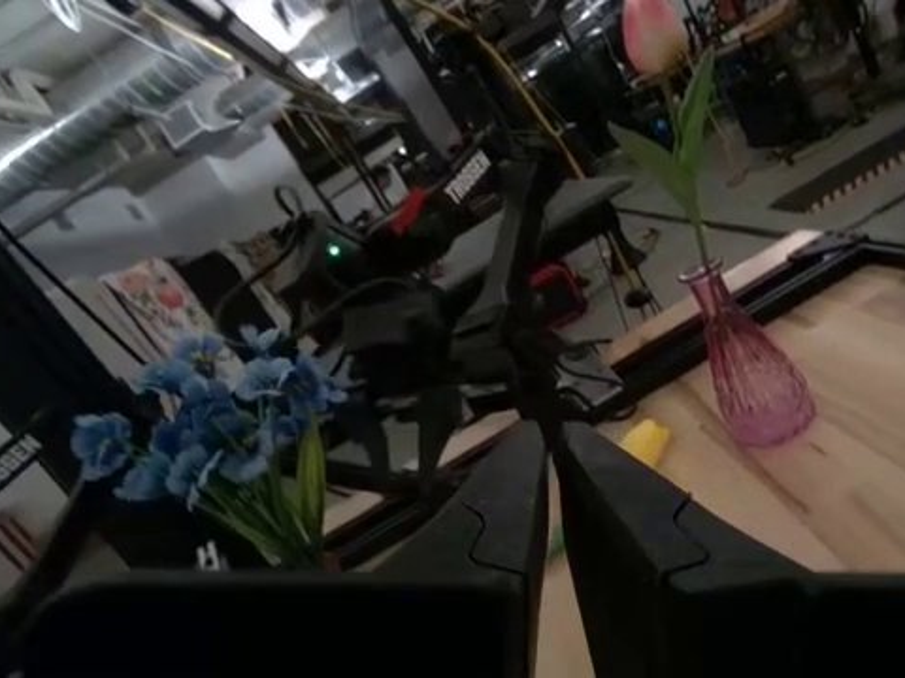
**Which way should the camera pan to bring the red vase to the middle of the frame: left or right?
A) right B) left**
A) right

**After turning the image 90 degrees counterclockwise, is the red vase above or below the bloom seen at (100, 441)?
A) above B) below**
A) above

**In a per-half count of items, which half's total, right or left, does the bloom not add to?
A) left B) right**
B) right

